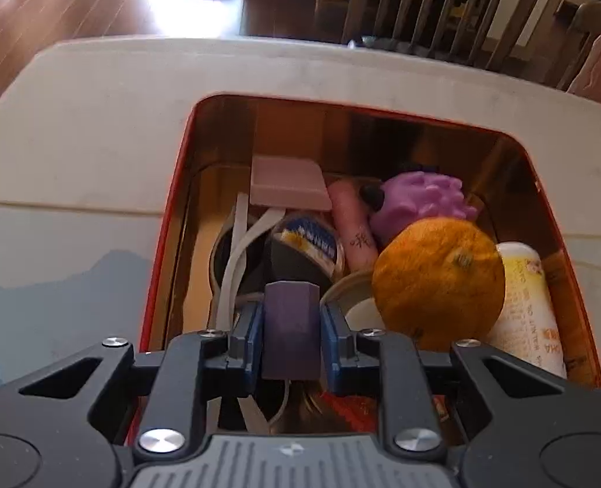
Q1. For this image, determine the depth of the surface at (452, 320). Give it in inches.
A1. 5.8 inches

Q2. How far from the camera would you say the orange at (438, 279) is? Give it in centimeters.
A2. 14.4 centimeters

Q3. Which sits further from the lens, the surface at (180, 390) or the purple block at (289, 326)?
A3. the purple block at (289, 326)

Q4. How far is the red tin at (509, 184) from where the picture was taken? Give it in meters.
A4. 0.229 meters

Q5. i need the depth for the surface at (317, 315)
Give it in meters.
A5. 0.145 meters

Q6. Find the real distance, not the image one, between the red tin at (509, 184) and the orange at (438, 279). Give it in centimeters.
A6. 12.0 centimeters

